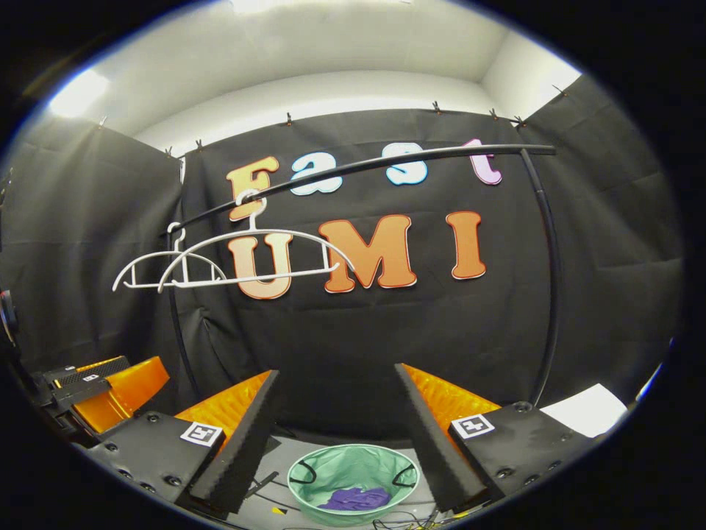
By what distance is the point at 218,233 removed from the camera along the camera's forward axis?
985 mm

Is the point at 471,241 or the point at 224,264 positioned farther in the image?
the point at 224,264

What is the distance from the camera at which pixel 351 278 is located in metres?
0.941

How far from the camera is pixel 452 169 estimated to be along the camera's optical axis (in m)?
0.927

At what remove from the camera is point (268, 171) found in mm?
981

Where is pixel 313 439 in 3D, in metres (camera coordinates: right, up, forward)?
(-0.189, -1.106, 0.967)

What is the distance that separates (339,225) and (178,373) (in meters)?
1.070

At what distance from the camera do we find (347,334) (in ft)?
3.106

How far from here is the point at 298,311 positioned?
96.9 cm

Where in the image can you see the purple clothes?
(356, 498)

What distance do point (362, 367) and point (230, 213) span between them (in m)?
1.002

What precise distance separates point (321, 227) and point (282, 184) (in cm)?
54.6

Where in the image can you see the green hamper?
[305, 478]

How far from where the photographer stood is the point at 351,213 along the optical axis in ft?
3.091

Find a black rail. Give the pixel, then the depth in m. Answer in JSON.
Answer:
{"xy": [372, 163], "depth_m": 0.343}

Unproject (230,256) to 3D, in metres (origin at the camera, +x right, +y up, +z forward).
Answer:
(-0.599, 0.050, 1.045)

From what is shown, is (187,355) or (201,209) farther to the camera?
(201,209)

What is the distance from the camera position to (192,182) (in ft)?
3.289

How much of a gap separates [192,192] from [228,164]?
266 mm

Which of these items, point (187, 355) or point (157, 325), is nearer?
point (157, 325)
